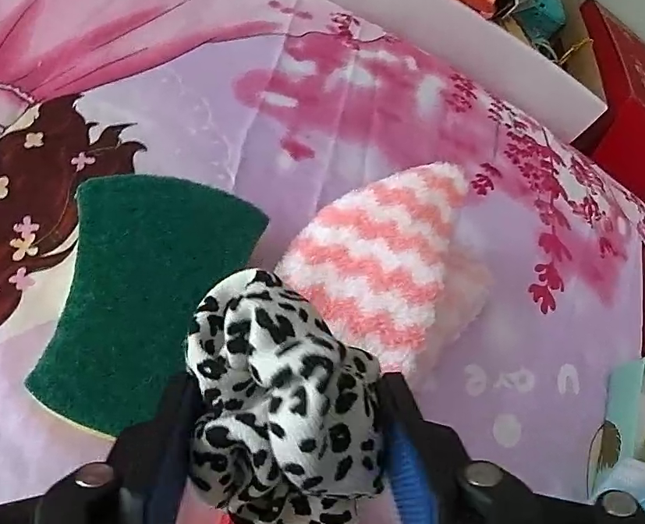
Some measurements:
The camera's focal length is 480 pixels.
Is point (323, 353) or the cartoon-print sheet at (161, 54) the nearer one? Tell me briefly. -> That's point (323, 353).
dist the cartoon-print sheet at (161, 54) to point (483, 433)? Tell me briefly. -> approx 26.4 cm
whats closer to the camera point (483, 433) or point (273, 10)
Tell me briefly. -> Point (483, 433), I think.
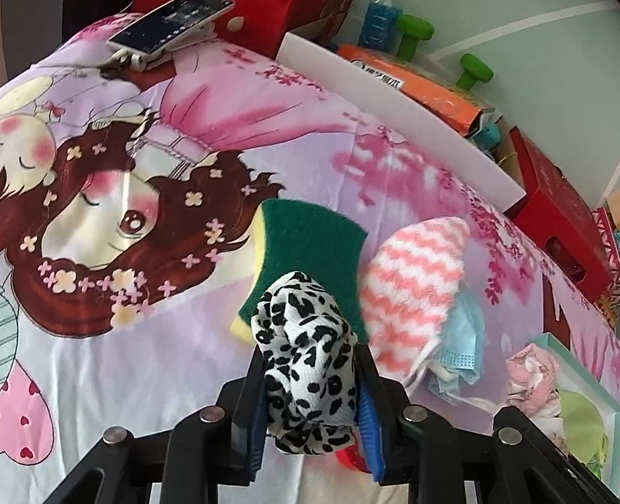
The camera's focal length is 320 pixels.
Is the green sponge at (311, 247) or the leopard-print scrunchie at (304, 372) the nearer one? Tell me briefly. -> That's the leopard-print scrunchie.
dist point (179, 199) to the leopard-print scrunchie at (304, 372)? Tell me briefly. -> approx 16.9 cm
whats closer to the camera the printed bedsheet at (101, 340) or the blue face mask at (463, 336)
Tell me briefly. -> The printed bedsheet, I think.
